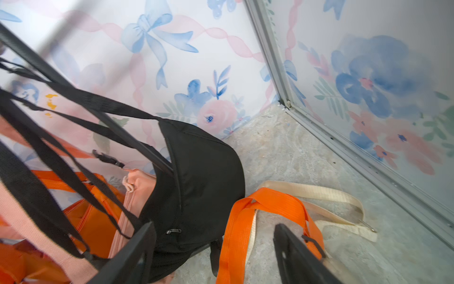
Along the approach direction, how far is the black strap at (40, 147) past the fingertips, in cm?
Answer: 13.3 centimetres along the approach axis.
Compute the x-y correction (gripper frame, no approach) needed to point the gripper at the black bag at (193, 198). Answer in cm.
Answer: You'd move 6.0 centimetres left and 19.5 centimetres down.
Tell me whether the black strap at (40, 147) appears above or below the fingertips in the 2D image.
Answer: The black strap at (40, 147) appears above the fingertips in the 2D image.
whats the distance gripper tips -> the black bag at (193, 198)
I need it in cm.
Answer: I estimate 30.2 centimetres.
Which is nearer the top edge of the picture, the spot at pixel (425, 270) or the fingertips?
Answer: The fingertips are closer to the top edge than the spot at pixel (425, 270).
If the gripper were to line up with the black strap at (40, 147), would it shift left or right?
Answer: The answer is left.
